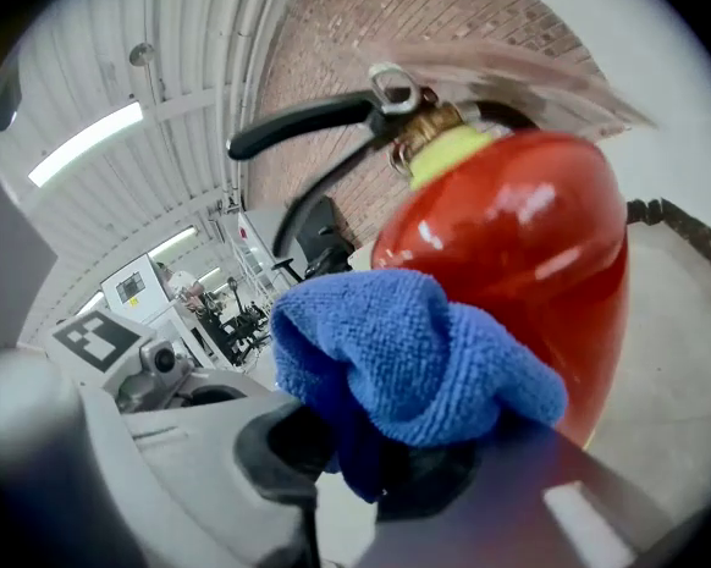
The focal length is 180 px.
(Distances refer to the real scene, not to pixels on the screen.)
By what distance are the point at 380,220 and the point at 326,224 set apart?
501 millimetres

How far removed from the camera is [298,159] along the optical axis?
158.1cm

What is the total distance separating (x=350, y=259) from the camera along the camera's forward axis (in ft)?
3.77

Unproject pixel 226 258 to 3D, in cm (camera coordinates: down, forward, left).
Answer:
(-75.3, 472.2, 372.5)

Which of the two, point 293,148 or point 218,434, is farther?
point 293,148

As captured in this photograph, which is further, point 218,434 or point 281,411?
point 281,411

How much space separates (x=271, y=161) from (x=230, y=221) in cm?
226.5

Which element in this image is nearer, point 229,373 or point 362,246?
point 229,373

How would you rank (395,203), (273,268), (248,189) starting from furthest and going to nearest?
(248,189) > (273,268) > (395,203)

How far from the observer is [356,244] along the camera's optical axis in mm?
1721

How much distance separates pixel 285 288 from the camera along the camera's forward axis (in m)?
2.08

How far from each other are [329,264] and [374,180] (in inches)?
26.52

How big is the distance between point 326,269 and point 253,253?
1.47m

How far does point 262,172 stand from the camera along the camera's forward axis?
2.23 m

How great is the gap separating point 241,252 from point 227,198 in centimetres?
102.3

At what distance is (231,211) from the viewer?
3.27 metres

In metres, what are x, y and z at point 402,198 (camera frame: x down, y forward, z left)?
(-0.557, 1.117, -0.302)

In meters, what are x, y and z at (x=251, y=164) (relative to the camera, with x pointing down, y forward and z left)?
(-1.829, 2.332, 1.599)

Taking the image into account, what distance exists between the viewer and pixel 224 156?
192.0 centimetres

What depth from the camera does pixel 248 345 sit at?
251.3 cm

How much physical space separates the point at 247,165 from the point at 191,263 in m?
3.39

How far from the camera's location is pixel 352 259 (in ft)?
3.69

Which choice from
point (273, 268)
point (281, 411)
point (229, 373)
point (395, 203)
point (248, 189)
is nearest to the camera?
point (281, 411)
